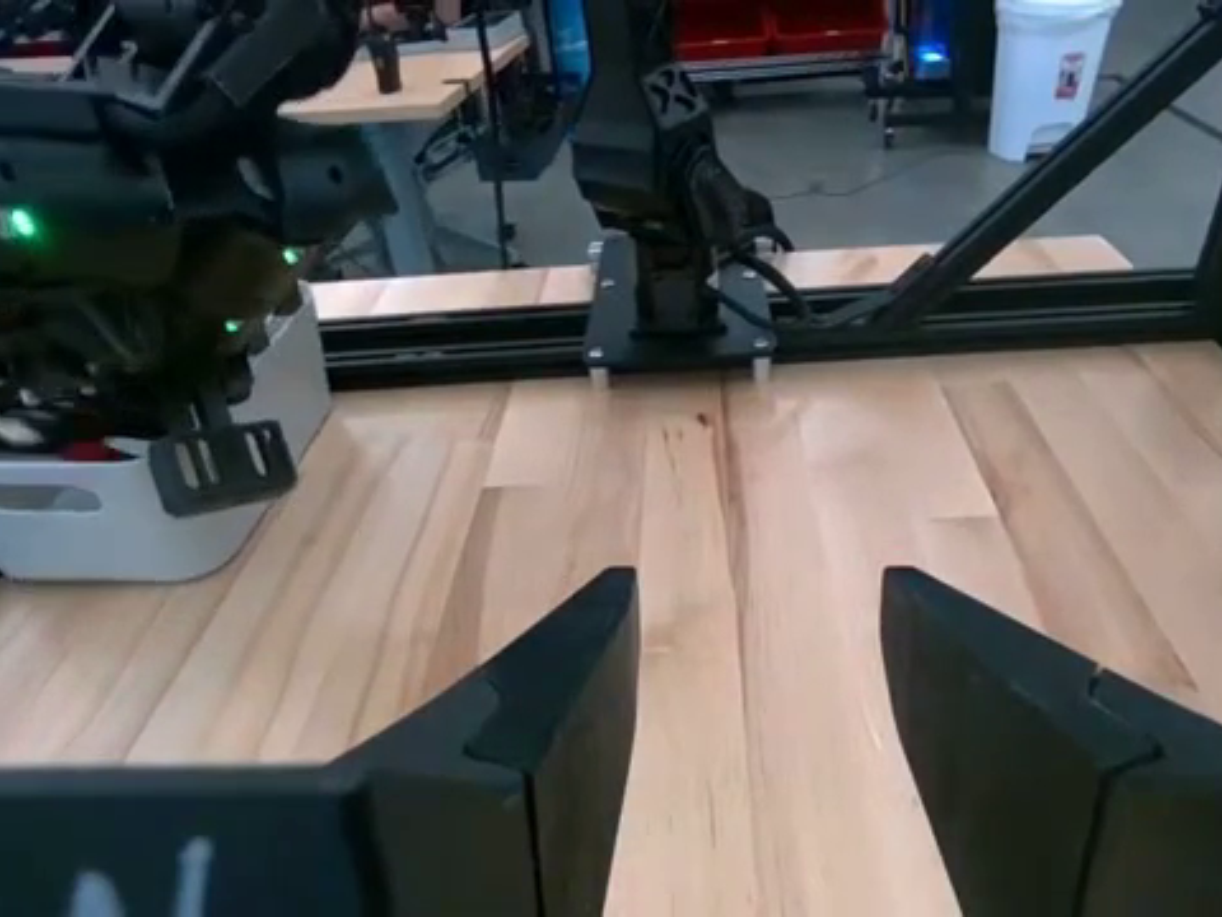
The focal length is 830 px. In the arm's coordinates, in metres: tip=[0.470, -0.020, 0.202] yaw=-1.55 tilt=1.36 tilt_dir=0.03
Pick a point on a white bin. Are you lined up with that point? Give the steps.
White bin: at (100, 510)
Spot straight below the gripper: below the picture
Error right in the picture ≈ -0.295 m
Error up in the picture ≈ 0.229 m
Picture right, in the arm's axes = (cos(yaw), sin(yaw)) = (cos(-1.55), sin(-1.55)) = (0.021, -1.000)
Picture up, in the arm's axes = (-sin(yaw), cos(yaw)) = (1.000, 0.021)
Move = error right × picture right + error up × picture up = -0.295 × (0.021, -1.000) + 0.229 × (1.000, 0.021) = (0.223, 0.300) m
Target = tip + move = (0.470, -0.020) + (0.223, 0.300) = (0.693, 0.280) m
Distance to move = √(0.223² + 0.300²) = 0.374 m
Lined up (within 0.02 m)? 0.374 ≥ 0.02, so no
